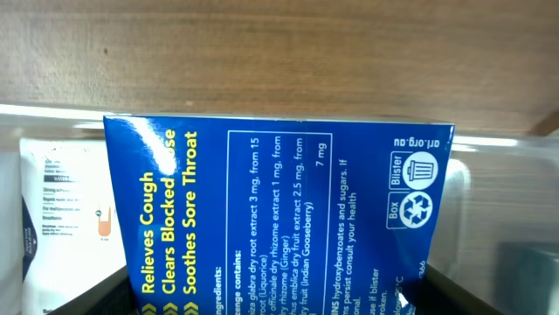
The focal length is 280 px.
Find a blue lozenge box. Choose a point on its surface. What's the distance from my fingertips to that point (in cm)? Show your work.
Where the fingertips would meet: at (277, 258), depth ≈ 9.5 cm
Blue lozenge box: at (278, 209), depth ≈ 6.6 cm
Ahead = object depth - fingertip depth = 6.6 - 9.5 = -2.9 cm
Right of the fingertips ≈ 0.0 cm
Down from the fingertips ≈ -2.2 cm
Distance = sqrt(ahead^2 + right^2 + down^2) = sqrt((-2.9)^2 + 0.0^2 + (-2.2)^2) = 3.6 cm
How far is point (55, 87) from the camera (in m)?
0.183
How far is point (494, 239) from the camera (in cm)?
22.4
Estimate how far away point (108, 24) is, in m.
0.186
